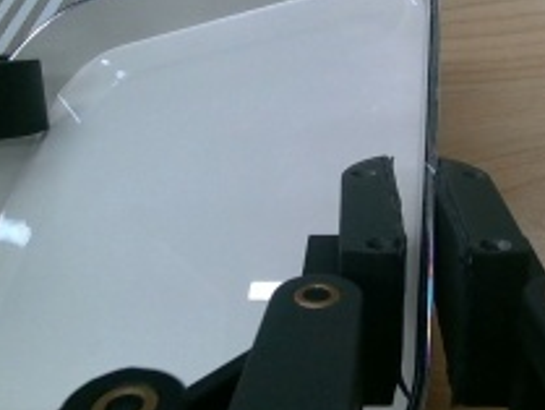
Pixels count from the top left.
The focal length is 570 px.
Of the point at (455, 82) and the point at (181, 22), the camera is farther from the point at (181, 22).
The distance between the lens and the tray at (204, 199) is 0.168 meters.
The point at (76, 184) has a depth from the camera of 0.198 meters.
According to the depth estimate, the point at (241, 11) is 0.195 meters from the camera.
